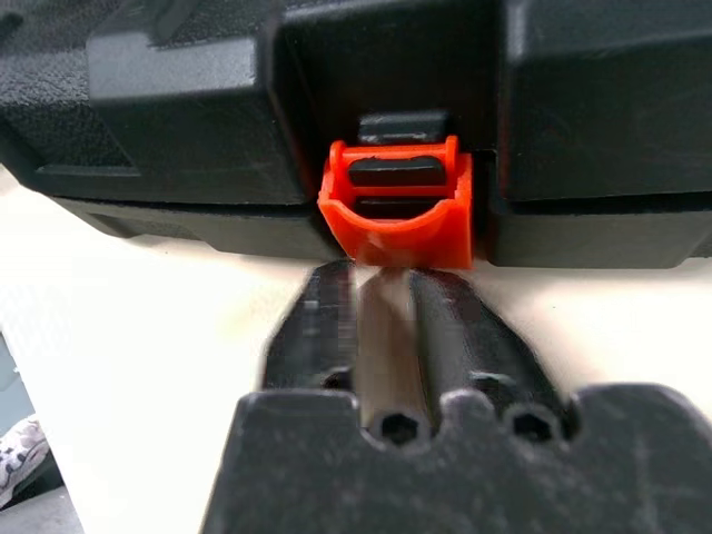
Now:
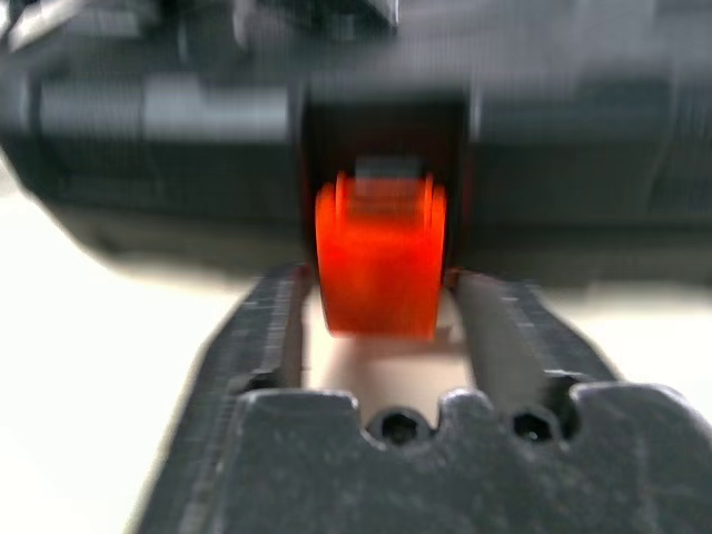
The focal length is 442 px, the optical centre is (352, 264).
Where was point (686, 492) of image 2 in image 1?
on the gripper
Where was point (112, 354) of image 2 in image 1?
[138, 340]
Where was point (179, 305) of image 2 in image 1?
[198, 281]
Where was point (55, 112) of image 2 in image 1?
[3, 90]
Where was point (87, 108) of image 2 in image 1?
[34, 80]
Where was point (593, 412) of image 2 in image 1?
on the gripper
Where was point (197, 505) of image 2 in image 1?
on the gripper
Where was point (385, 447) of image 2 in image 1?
on the gripper
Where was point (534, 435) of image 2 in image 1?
on the gripper
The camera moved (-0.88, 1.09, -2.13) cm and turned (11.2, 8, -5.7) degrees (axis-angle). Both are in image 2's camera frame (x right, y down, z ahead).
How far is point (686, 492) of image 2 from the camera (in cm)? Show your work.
Same point in image 1: it moves with the camera, so can't triangulate
Depth ≈ 4.5 cm
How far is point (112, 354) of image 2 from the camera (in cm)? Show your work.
Same point in image 1: (138, 340)
Lens distortion: small
With the camera's turn undone = (138, 340) rotated by (-11.2, -8, 5.7) degrees = (29, 416)
Disparity in x = 29 - 112 = -83 px
Pixels from centre = 29 - 352 = -323 px
Depth = (focal length · move right - pixels from centre · move ahead) / disparity = (442 · (-0.88) - (-323) · (-2.13)) / (-83) = (-388.96 - 687.99) / (-83) = -1076.95 / (-83) = 13.0 cm
